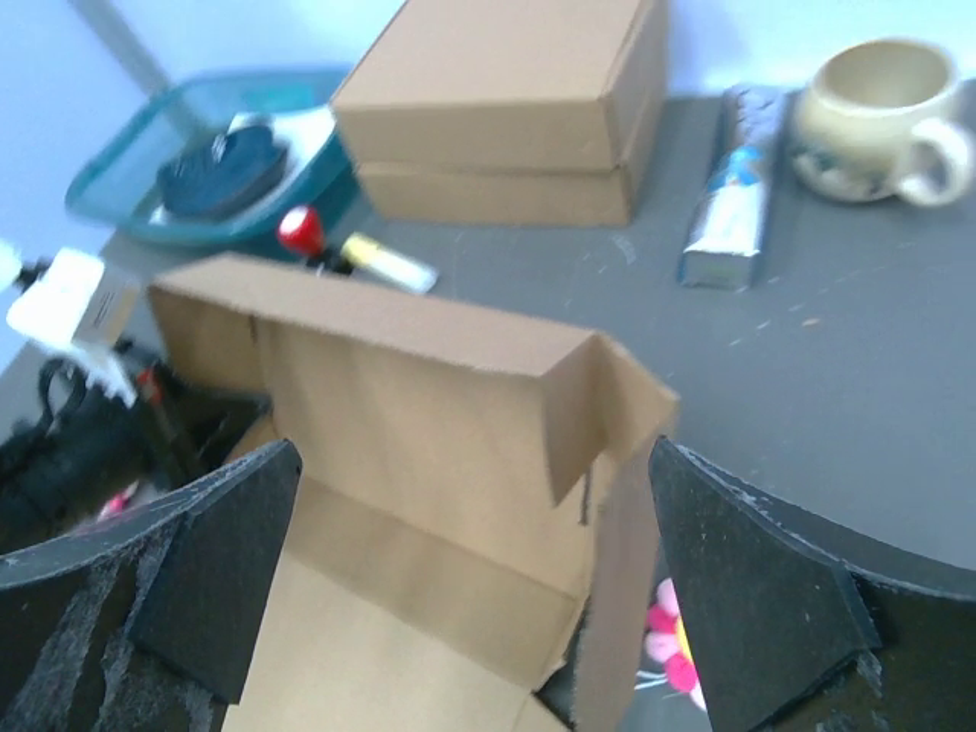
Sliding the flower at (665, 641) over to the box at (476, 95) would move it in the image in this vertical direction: up.
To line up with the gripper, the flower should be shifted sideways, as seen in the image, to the left.
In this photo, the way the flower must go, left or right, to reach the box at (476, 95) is left.
